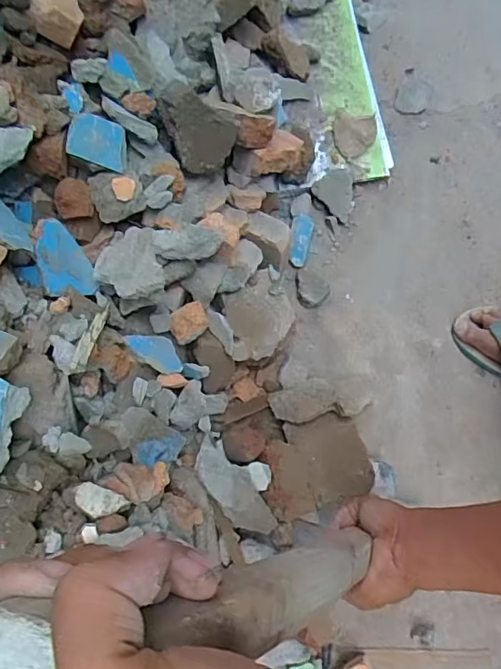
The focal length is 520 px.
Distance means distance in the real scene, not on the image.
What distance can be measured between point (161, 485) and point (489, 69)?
97.9cm

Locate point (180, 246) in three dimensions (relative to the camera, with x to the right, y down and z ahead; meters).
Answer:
(-0.095, -0.119, 0.698)

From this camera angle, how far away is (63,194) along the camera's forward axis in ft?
2.102

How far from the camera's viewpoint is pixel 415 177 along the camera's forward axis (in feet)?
3.177

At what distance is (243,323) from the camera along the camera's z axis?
0.767 meters

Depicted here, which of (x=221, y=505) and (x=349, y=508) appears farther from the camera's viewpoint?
(x=221, y=505)

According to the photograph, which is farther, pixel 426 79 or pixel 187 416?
pixel 426 79

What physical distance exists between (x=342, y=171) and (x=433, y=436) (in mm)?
486

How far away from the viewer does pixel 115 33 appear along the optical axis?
668 mm

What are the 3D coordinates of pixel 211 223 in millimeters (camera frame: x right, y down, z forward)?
(-55, -158, 739)

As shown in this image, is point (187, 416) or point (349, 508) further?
point (187, 416)

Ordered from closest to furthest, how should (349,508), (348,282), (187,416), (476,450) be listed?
(349,508) < (187,416) < (476,450) < (348,282)

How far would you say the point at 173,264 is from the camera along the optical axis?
0.712 m

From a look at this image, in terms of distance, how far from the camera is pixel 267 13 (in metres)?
0.892

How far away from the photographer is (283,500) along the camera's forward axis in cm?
73.0

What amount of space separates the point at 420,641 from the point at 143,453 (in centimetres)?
50.2

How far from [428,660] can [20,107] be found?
0.913 metres

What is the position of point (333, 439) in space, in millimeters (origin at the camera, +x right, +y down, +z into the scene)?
(131, 165, 807)

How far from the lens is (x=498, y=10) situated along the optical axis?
3.407 feet

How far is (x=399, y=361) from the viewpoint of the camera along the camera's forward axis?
0.877 m

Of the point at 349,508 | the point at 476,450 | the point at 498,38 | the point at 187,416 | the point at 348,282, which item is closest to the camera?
the point at 349,508

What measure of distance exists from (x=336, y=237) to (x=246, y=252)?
19.7cm

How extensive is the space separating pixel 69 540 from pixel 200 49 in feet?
2.337
